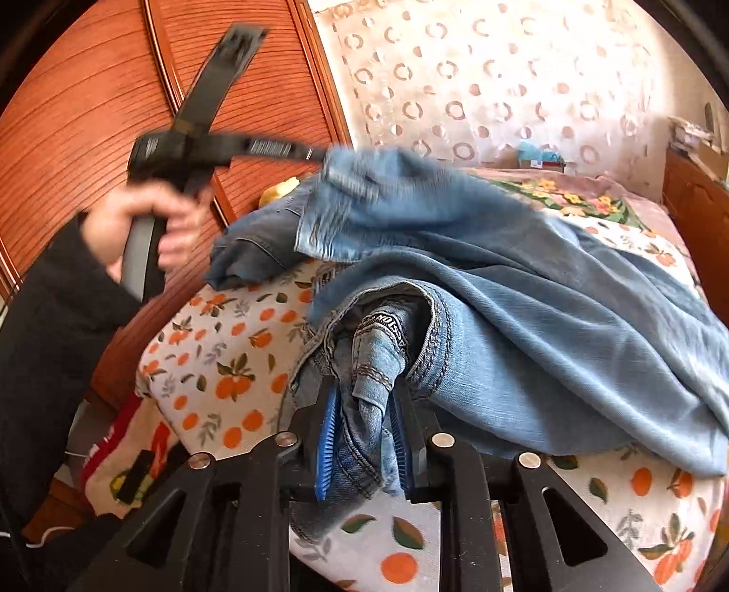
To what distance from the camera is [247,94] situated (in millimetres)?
789

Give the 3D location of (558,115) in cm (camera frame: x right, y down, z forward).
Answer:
(122.5, -118.2, 128.7)

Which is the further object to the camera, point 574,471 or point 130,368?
point 130,368

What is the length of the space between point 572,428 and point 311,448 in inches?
6.68

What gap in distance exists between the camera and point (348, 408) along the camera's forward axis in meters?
0.119

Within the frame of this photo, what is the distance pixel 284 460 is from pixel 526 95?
2.111 m

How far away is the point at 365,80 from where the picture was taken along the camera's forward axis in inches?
68.63

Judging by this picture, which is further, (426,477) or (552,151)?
(552,151)

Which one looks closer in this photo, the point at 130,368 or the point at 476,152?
the point at 130,368

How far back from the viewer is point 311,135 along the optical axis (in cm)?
110.6

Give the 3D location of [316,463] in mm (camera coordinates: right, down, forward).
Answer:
(-14, 49, 74)

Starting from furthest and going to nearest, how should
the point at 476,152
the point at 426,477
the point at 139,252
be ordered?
the point at 476,152
the point at 139,252
the point at 426,477

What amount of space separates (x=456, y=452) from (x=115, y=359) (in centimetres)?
85.9

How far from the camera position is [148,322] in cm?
65.0

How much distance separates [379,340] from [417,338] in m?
0.022

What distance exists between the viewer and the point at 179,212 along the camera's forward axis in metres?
0.190

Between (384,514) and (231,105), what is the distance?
1093mm

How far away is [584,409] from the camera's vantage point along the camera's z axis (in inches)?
5.52

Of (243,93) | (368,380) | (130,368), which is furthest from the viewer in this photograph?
(243,93)

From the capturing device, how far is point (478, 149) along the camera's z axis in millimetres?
1731

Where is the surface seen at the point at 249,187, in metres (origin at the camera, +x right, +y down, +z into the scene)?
(-0.390, -0.379, 0.896)

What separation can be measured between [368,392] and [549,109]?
208.4cm

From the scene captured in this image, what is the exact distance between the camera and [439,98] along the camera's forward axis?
1.614 metres
